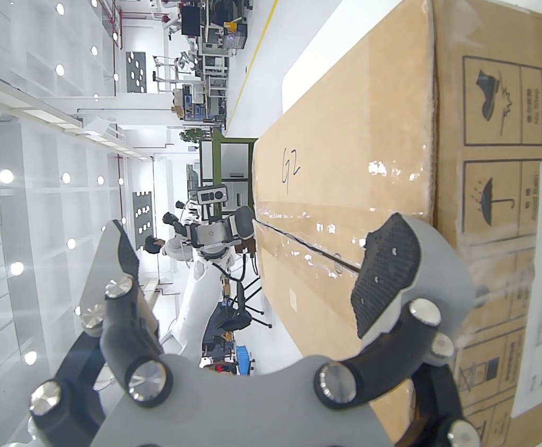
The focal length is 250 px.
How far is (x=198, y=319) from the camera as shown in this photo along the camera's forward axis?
57.6cm

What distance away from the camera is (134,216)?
19.866ft

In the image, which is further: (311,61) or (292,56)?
(292,56)

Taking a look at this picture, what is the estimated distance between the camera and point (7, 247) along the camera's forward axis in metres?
3.439

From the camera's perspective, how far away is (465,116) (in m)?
0.089

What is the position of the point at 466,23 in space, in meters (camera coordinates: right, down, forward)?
(0.072, -0.072, 0.084)

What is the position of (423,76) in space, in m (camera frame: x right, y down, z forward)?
(0.055, -0.053, 0.088)

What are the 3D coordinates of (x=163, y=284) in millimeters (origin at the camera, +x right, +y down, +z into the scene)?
(-2645, 1504, 6024)

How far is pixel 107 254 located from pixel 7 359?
546.6 centimetres

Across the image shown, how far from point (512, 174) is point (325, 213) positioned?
9.4 centimetres

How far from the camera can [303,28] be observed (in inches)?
78.25

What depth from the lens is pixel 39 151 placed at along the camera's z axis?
3955mm

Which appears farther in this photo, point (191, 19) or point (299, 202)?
point (191, 19)

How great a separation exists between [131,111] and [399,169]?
6.274 m

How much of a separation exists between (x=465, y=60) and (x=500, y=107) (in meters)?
0.024

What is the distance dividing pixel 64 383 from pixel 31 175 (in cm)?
556.6

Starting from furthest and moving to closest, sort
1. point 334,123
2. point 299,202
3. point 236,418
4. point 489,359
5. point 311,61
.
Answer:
point 311,61 → point 299,202 → point 334,123 → point 489,359 → point 236,418

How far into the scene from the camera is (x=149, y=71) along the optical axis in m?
5.263

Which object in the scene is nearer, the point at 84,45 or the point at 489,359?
the point at 489,359

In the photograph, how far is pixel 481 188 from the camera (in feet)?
0.314

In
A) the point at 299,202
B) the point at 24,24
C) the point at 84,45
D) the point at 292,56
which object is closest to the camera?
the point at 299,202

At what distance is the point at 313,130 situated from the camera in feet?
0.565

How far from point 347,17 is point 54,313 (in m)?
5.901
